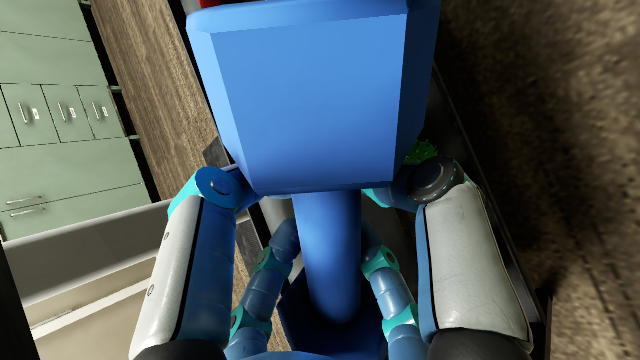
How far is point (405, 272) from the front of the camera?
28.8 centimetres

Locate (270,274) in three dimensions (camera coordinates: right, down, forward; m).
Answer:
(-0.022, 0.042, 0.116)

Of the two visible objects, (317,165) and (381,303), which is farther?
(381,303)

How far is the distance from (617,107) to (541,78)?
0.391 feet

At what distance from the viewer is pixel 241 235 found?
1122 millimetres

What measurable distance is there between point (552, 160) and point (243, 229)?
1.001 metres

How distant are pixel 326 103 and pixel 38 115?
8.674 feet

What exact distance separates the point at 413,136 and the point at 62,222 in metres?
2.396

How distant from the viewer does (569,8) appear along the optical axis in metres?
0.445

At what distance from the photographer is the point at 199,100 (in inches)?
54.08

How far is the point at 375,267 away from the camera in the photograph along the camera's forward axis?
0.121 metres

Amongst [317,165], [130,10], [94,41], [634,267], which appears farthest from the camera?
[94,41]

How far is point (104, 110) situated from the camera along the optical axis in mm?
2067

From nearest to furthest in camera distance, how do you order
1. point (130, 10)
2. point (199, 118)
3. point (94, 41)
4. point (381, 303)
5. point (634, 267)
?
1. point (381, 303)
2. point (634, 267)
3. point (199, 118)
4. point (130, 10)
5. point (94, 41)

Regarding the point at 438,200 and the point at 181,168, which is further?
the point at 181,168

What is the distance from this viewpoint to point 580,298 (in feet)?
1.719

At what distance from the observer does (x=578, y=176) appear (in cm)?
48.5

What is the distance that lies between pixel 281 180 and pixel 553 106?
626 millimetres

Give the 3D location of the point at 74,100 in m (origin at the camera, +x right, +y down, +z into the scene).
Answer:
(-1.837, -0.595, 1.959)

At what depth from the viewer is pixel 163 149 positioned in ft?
6.213

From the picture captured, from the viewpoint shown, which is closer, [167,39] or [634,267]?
[634,267]

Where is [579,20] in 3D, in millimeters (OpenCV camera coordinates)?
(437, -269, 441)

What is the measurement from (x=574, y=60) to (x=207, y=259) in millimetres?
655
